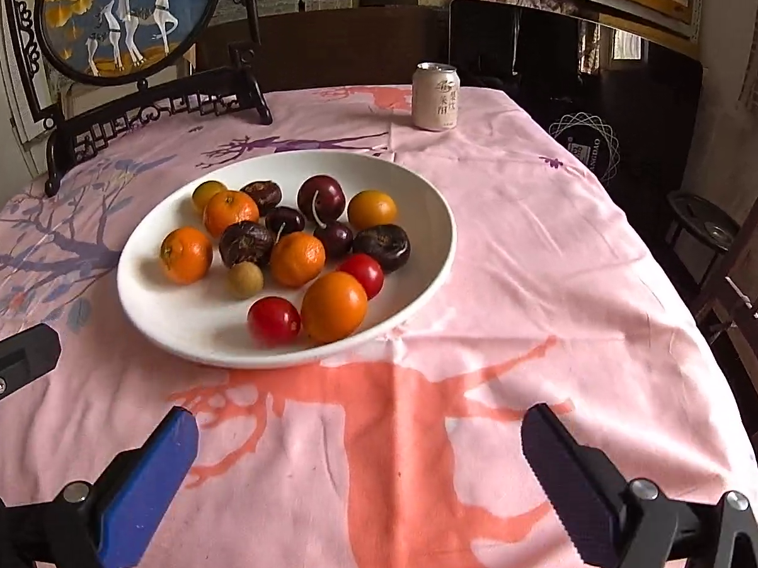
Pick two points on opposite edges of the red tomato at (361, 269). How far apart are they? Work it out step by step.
Real span ≈ 2.8 cm
Edges: (348, 257), (381, 288)
Apparent span = √((381 - 348)² + (288 - 257)²) = 45 px
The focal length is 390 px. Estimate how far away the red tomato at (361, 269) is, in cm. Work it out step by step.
Distance from the camera = focal length · real span / apparent span = 390 · 2.8 / 45 = 24.3 cm
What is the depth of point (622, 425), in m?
0.175
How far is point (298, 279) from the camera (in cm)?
25.3
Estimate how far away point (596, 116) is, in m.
1.000
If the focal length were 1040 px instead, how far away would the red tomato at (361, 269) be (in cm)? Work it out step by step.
Distance from the camera = focal length · real span / apparent span = 1040 · 2.8 / 45 = 64.7 cm
